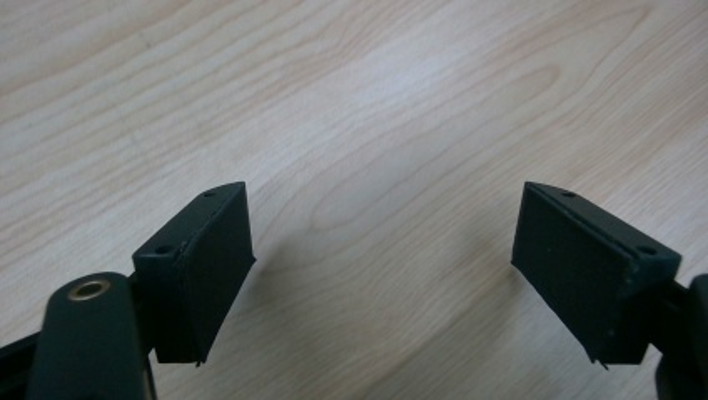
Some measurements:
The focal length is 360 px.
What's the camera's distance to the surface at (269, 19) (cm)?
14.4 cm

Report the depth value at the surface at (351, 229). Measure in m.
0.111 m

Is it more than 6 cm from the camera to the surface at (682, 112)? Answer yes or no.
yes

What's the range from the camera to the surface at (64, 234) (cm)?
11.5 cm

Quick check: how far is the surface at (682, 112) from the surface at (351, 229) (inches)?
4.7 in

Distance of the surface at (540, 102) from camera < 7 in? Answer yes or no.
yes

